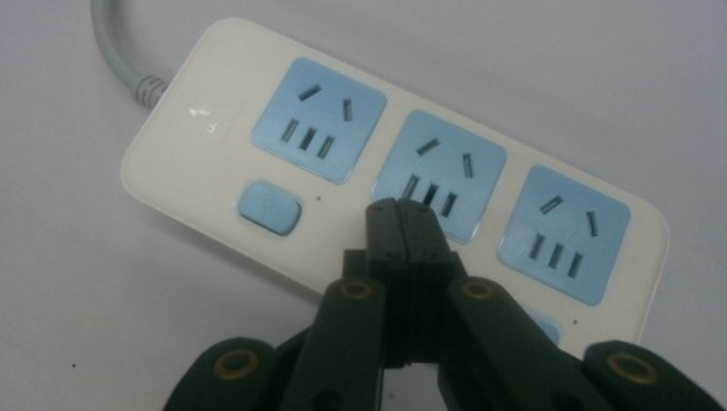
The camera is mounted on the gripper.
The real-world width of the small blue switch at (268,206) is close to 12 mm.
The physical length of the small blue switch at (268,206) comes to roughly 18 mm.
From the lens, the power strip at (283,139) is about 117 mm away.
